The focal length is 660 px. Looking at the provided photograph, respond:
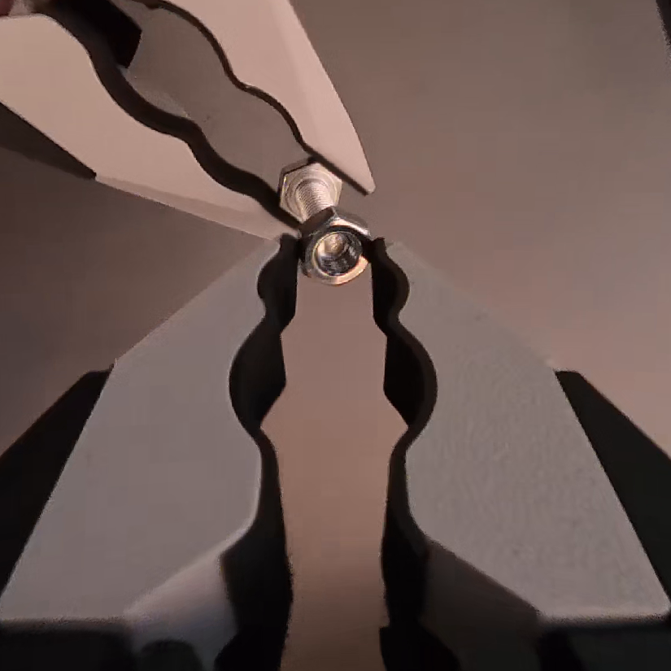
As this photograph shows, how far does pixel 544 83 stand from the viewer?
31.0 centimetres

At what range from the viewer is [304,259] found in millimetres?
147

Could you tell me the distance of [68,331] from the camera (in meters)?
0.27

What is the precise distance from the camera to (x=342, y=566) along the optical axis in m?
0.29

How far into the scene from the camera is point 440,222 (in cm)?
29.9

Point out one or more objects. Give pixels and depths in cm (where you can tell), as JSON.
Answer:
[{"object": "bolt", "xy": [307, 193]}, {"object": "nut", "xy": [330, 256], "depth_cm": 14.9}]

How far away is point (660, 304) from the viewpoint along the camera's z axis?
31.7 cm

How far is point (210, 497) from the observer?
0.08 m

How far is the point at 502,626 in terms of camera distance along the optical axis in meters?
0.07

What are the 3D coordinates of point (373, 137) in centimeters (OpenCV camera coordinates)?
(1.8, -9.2, 29.5)
